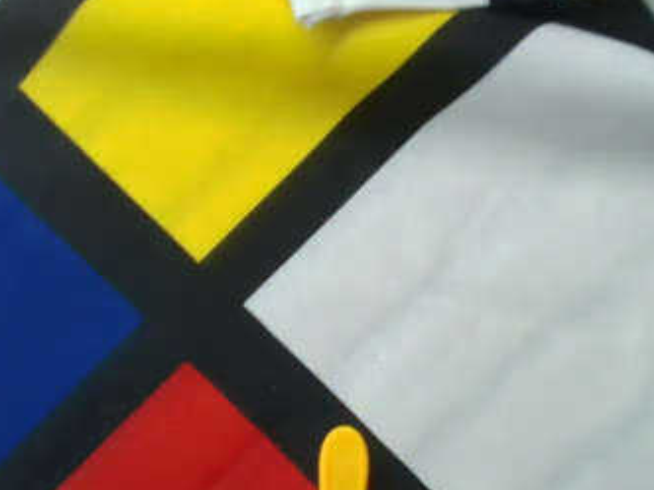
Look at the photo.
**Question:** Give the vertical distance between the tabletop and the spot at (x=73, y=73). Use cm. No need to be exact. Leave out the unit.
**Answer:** 0

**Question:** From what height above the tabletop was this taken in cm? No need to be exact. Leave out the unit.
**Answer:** 30

